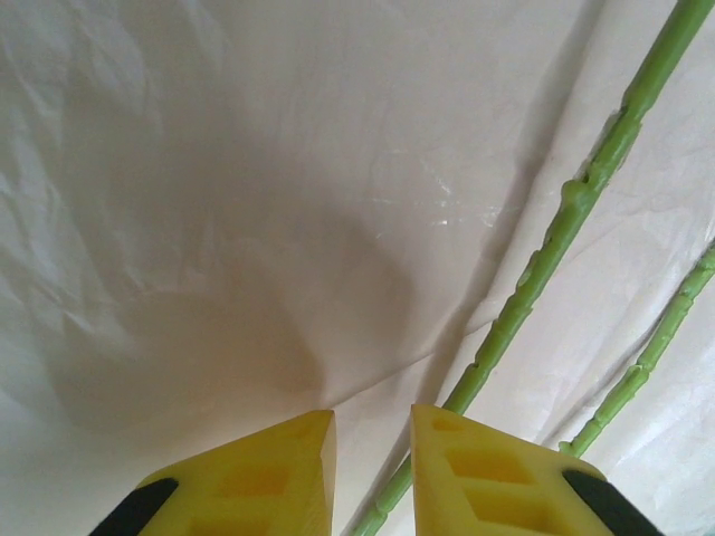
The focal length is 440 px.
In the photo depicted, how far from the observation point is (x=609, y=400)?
15.3cm

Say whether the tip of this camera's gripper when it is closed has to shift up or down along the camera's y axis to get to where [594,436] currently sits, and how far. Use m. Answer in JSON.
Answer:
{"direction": "down", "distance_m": 0.028}

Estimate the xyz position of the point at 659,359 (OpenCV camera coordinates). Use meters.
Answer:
(0.105, 0.032, 0.152)

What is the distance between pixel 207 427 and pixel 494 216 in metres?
0.074

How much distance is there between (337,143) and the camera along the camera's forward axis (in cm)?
7.0

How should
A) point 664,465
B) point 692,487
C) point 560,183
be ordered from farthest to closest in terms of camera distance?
point 692,487 > point 664,465 > point 560,183

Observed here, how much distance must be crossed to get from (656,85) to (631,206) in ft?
0.094

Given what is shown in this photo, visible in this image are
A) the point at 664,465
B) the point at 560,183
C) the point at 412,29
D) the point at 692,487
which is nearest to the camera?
the point at 412,29

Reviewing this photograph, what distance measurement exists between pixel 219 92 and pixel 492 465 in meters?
0.072

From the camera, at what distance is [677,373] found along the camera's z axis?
0.163m

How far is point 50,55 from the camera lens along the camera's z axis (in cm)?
5.2

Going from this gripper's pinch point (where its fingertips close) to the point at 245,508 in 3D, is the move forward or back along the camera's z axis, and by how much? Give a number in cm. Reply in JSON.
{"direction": "back", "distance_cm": 3.4}

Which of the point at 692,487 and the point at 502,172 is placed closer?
the point at 502,172

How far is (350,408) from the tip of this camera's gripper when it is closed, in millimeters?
11

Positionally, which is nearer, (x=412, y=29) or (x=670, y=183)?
(x=412, y=29)

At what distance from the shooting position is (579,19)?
7.5 centimetres

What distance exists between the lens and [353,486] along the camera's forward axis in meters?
0.121

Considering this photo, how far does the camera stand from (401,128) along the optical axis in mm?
73

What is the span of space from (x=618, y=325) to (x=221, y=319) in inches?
4.55

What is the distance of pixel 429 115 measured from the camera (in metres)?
0.074

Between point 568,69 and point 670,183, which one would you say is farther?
point 670,183

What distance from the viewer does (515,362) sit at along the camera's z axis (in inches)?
4.73

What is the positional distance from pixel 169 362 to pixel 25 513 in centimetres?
4.3

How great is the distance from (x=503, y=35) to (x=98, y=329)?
0.271 ft

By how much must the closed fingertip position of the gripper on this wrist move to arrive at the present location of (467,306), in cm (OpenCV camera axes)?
(2.3, -2.6, 0.7)

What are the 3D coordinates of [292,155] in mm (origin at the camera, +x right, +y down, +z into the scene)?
(-11, -18, 69)

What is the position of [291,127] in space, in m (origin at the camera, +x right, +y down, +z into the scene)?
(-0.011, -0.022, 0.066)
